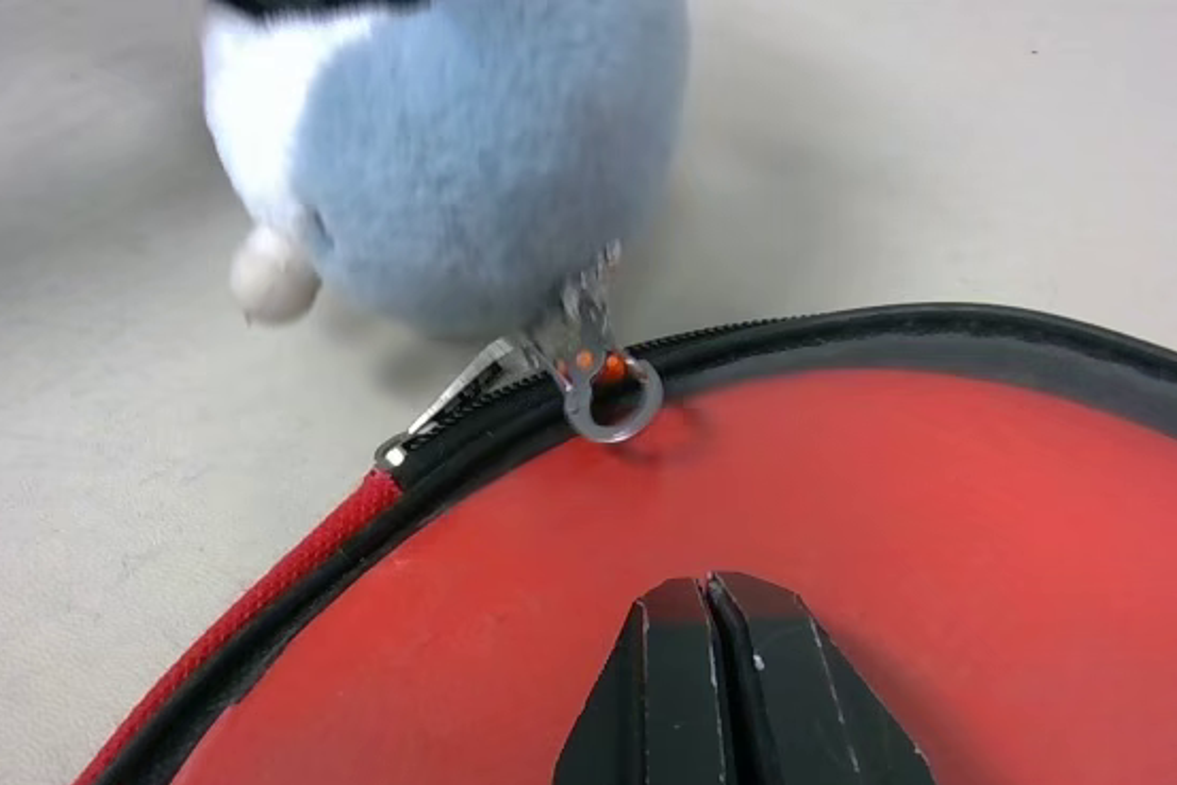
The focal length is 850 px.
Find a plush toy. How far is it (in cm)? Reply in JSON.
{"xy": [437, 158], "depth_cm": 10.4}
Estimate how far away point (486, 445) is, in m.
0.118
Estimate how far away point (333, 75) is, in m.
0.105
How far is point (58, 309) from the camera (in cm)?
17.9
